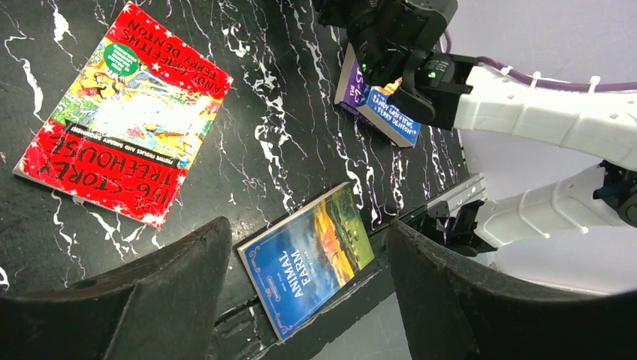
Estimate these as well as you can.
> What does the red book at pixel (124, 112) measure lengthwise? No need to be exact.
20 centimeters
